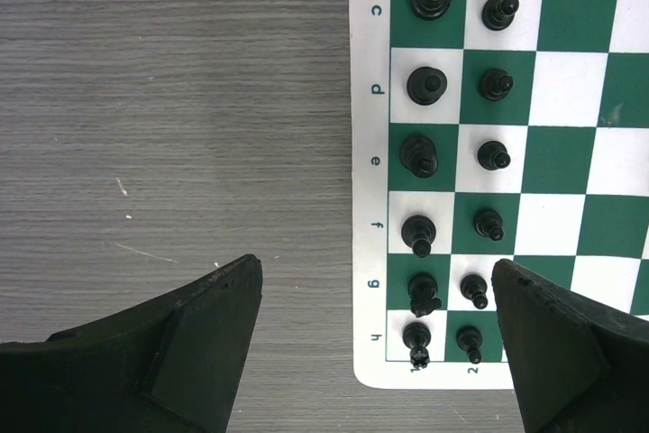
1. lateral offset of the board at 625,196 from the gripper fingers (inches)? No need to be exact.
About 5 inches to the right, I think.
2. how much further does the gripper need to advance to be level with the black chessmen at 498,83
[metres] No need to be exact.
The black chessmen at 498,83 is 0.08 metres ahead.
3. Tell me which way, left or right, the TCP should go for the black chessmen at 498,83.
My answer: right.
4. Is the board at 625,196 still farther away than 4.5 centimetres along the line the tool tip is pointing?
Yes
